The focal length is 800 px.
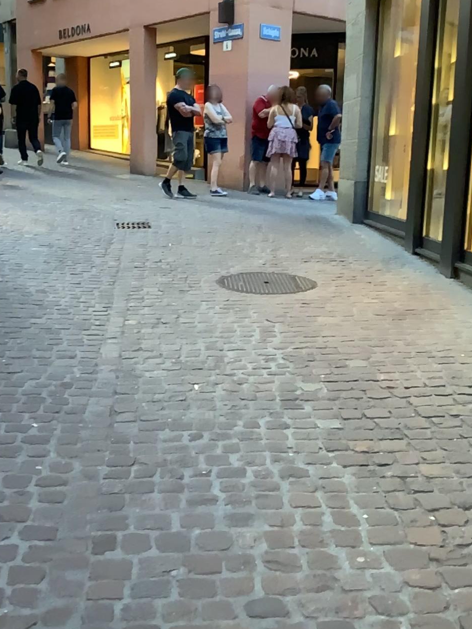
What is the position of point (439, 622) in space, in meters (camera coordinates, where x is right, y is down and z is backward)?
(0.49, 0.75, -1.98)

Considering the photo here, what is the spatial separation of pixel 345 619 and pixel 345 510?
570 mm

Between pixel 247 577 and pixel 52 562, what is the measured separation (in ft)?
1.76

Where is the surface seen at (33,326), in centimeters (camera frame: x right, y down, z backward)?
(-113, 7, -441)

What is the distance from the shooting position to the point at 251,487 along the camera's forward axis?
2.67 metres

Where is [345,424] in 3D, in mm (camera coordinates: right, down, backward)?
(432, 434, -3199)

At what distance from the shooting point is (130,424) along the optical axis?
10.4 ft

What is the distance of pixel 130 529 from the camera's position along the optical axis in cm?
239

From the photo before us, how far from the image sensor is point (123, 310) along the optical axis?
15.7 ft

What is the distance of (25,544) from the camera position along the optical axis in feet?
7.45

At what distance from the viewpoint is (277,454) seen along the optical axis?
2932 millimetres

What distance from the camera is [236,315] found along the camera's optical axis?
15.5 feet

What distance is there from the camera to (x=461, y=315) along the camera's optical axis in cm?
478

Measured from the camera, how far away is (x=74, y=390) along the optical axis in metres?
3.49
